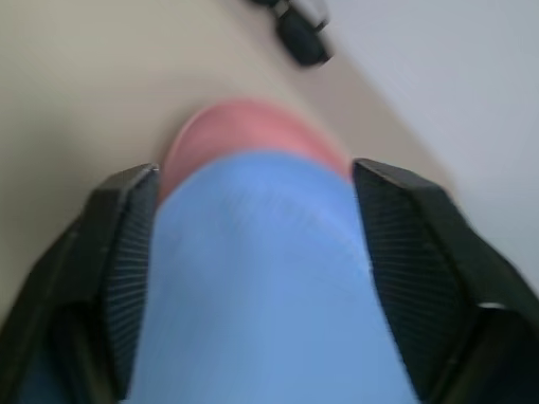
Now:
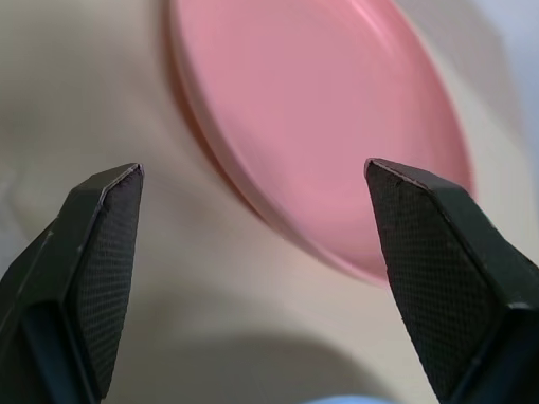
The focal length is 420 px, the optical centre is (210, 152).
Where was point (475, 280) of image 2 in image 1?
on the gripper
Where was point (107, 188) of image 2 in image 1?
on the gripper
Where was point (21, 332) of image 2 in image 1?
on the gripper
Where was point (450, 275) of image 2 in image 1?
on the gripper
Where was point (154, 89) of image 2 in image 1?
hidden
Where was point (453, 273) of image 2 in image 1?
on the gripper
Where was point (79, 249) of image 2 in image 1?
on the gripper
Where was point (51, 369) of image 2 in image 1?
on the gripper
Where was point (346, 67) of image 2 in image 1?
hidden
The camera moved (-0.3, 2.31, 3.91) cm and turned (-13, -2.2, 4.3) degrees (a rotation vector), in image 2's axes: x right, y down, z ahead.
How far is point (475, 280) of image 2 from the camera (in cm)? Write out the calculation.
In image 1: it moves with the camera, so can't triangulate
Estimated depth: about 6.1 cm
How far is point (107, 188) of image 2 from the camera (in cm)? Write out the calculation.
In image 1: it moves with the camera, so can't triangulate
Estimated depth: about 7.8 cm
